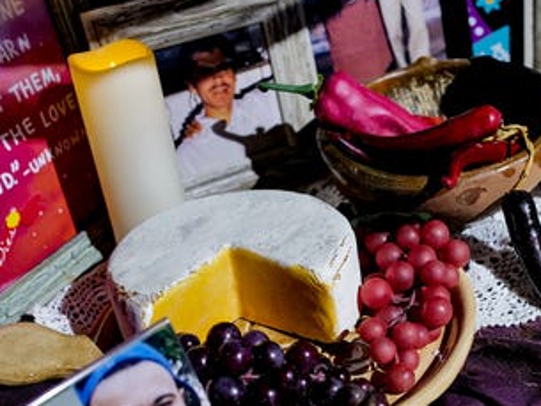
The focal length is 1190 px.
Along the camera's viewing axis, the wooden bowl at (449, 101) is 101.9 centimetres out.
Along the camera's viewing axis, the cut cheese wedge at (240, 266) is 84.0 centimetres out.
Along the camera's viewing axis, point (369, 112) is 92.5 centimetres out.
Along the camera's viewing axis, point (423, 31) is 106.5 centimetres out.
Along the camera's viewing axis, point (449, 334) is 85.9 centimetres out.
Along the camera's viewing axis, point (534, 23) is 108.5 centimetres out.
